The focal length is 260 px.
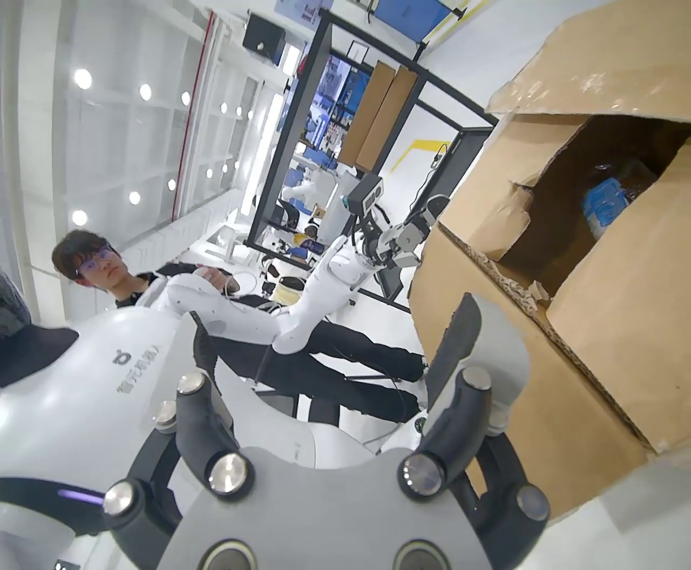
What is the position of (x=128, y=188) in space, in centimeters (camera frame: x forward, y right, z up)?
(367.4, -307.7, 135.8)

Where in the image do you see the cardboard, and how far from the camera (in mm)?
[595,334], 138 mm

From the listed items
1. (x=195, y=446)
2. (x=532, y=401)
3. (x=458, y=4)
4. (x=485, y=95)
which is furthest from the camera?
(x=458, y=4)

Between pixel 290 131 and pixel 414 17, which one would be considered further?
pixel 414 17

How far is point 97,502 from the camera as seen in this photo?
0.780ft

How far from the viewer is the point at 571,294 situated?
0.162 m

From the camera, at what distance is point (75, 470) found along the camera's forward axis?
234 mm

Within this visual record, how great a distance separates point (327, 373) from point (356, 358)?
134mm

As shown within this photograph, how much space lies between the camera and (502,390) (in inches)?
3.12

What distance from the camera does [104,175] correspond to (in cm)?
322.9

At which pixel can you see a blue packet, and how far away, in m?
(601, 201), 0.245 m

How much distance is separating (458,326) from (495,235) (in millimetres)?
194

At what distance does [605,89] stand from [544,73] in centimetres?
10.0

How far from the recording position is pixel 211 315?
58.5 centimetres

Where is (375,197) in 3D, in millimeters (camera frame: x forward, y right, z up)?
(424, 57, 134)

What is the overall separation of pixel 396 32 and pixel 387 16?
0.734 feet

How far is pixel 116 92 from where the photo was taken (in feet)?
9.608

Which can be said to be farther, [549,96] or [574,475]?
[549,96]

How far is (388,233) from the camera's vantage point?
0.447 meters
